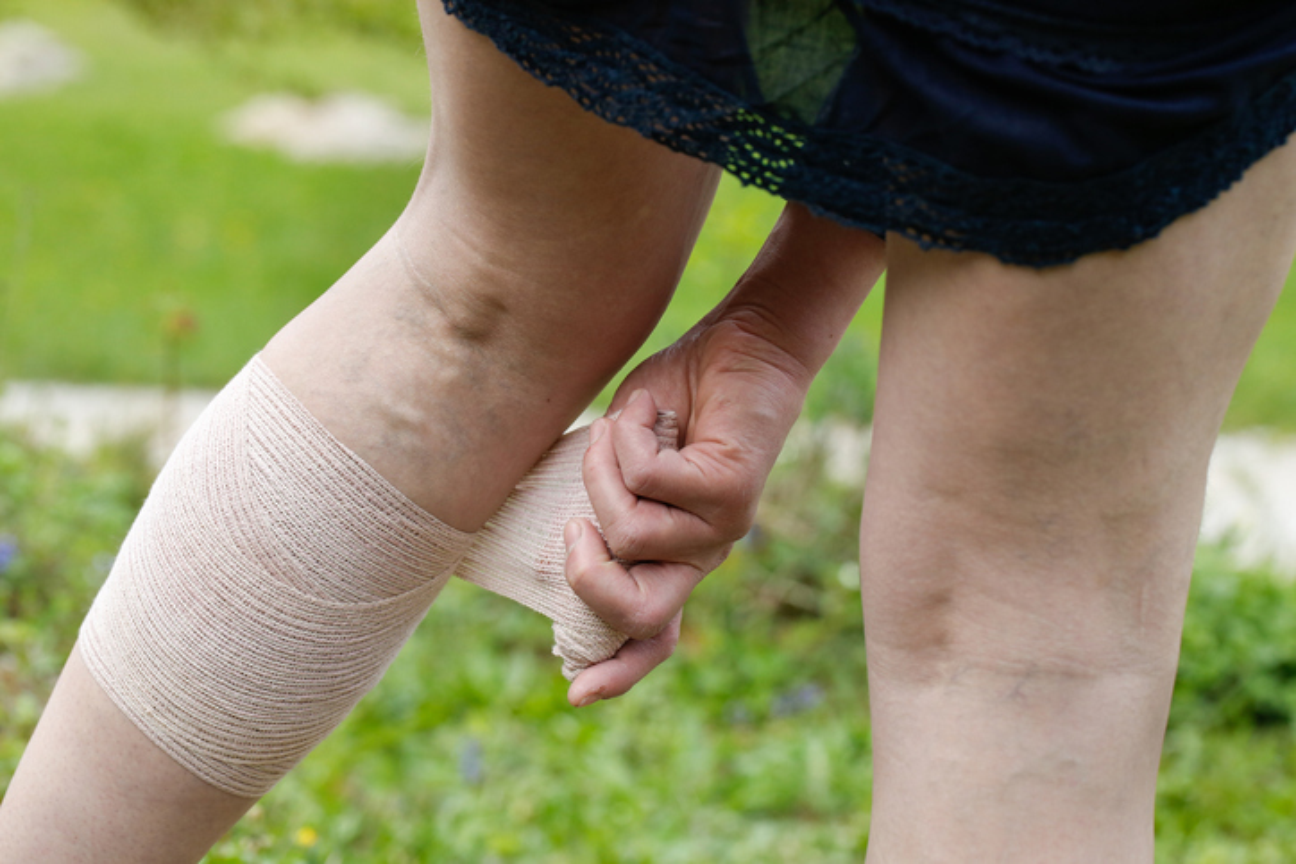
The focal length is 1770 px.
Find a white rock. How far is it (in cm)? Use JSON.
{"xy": [328, 129], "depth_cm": 362.6}
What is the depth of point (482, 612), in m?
1.682
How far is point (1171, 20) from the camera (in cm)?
62.8
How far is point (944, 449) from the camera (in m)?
0.689
